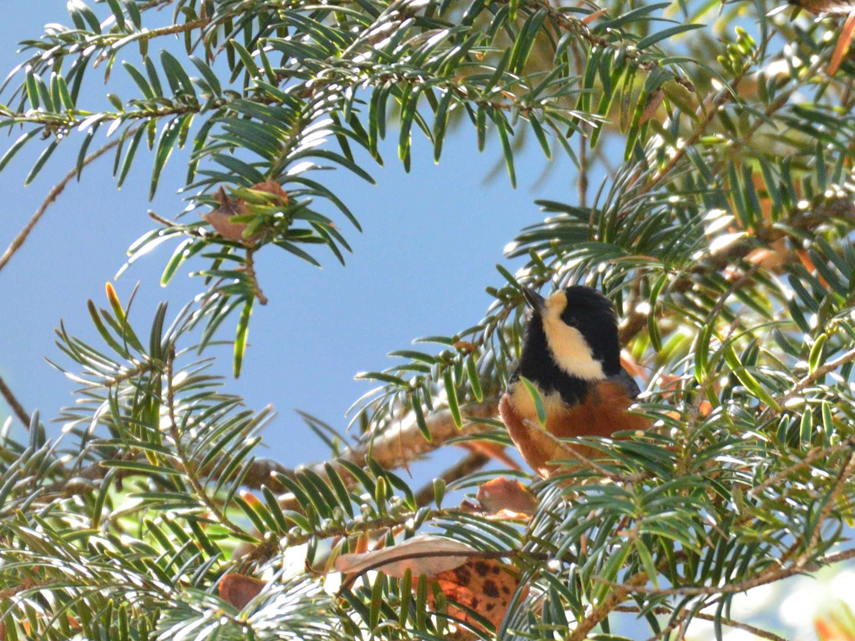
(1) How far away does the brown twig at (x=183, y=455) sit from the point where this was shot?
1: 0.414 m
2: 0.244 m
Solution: 1
